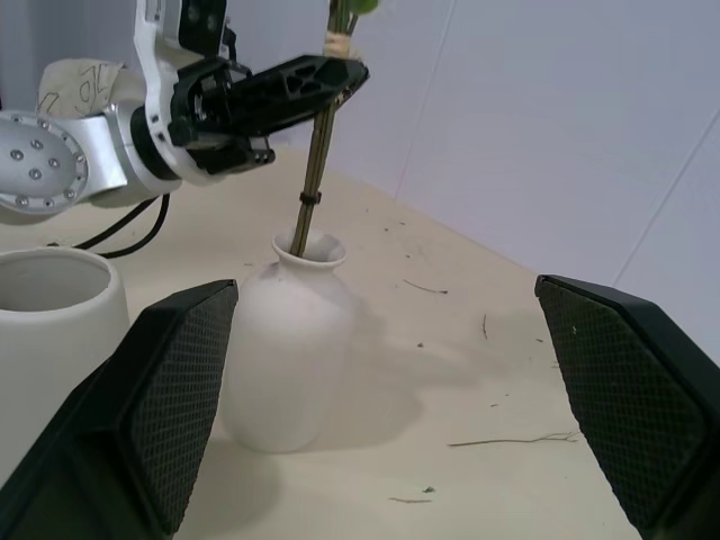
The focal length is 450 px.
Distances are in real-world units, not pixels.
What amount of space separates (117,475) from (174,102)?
0.220 metres

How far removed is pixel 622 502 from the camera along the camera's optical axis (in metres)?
0.072

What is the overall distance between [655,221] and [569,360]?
59.8cm

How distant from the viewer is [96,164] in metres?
0.259

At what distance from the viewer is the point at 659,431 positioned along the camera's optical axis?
0.210 ft

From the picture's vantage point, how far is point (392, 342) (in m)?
0.429

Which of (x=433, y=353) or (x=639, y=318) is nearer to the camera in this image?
(x=639, y=318)

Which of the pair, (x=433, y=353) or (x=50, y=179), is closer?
(x=50, y=179)

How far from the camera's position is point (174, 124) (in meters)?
0.234

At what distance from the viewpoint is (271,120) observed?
0.225m

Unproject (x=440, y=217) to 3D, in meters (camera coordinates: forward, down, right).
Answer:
(0.769, -0.089, 0.149)

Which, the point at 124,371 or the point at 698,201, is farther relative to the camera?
the point at 698,201

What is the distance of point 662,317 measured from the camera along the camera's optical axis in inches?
2.79

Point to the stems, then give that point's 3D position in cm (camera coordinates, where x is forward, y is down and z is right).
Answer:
(312, 186), at (23.9, -4.5, -2.3)

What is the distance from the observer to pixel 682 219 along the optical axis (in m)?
0.550

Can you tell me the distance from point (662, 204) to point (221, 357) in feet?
2.094

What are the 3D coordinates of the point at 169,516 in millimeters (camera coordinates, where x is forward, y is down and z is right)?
(67, 38, -28)

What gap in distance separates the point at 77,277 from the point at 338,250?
13.3 cm
